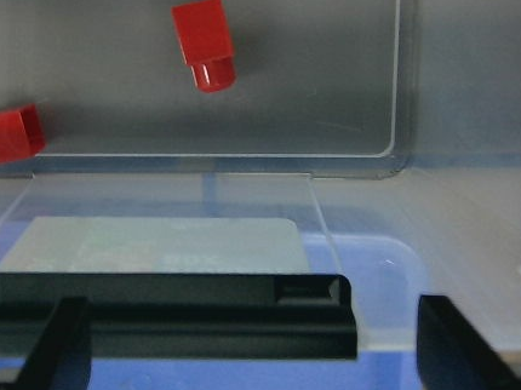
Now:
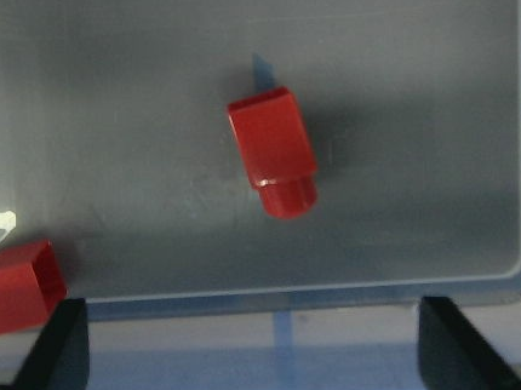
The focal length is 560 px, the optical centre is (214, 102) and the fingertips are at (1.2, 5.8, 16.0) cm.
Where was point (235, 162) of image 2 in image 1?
[177, 53]
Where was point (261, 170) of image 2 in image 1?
[193, 52]
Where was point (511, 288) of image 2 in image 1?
[384, 166]
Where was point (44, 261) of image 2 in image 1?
[29, 115]
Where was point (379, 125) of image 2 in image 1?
[290, 34]
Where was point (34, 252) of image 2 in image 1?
[22, 108]
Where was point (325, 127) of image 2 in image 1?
[251, 35]
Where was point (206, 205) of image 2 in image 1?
[154, 85]
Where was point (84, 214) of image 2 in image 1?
[62, 88]
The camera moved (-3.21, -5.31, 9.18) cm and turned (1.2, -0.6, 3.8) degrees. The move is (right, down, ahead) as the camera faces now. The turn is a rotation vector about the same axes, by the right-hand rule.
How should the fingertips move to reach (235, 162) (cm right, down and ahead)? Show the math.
Same point in image 1: (177, 53)
Lens distortion: small
Without the rotation = (177, 53) rotated by (-1.2, 0.6, -3.8) degrees = (180, 67)
Disparity in y = 67 - 162 = -95 px
Pixels from centre = 67 - 102 = -35 px
Depth = (focal length * move down - pixels from centre * move ahead) / disparity = (560 * (-5.31) - (-35) * 9.18) / (-95) = (-2973.6 - (-321.3)) / (-95) = -2652.3 / (-95) = 27.9 cm
Right of the camera = (x - centre x) * depth / focal length = (235 - 214) * 27.9 / 560 = 1.0 cm
Down from the camera = (y - centre y) * depth / focal length = (162 - 102) * 27.9 / 560 = 3.0 cm
From the fingertips = (right, down, depth) - fingertips = (1.0, 3.0, 27.9) - (1.2, 5.8, 16.0) = (-0.2, -2.8, 11.9) cm
Would closing now pinch that exact spot? no
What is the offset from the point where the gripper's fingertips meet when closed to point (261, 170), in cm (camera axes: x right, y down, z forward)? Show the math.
Same point in image 1: (193, 52)
Lens distortion: small
Without the rotation = (193, 52) rotated by (-1.2, 0.6, -3.8) degrees = (196, 65)
Disparity in y = 65 - 170 = -105 px
Pixels from centre = 65 - 102 = -37 px
Depth = (focal length * move down - pixels from centre * move ahead) / disparity = (560 * (-5.31) - (-37) * 9.18) / (-105) = (-2973.6 - (-339.66)) / (-105) = -2633.94 / (-105) = 25.1 cm
Right of the camera = (x - centre x) * depth / focal length = (261 - 214) * 25.1 / 560 = 2.1 cm
Down from the camera = (y - centre y) * depth / focal length = (170 - 102) * 25.1 / 560 = 3.0 cm
From the fingertips = (right, down, depth) - fingertips = (2.1, 3.0, 25.1) - (1.2, 5.8, 16.0) = (0.9, -2.8, 9.1) cm
Would closing now pinch that exact spot? no
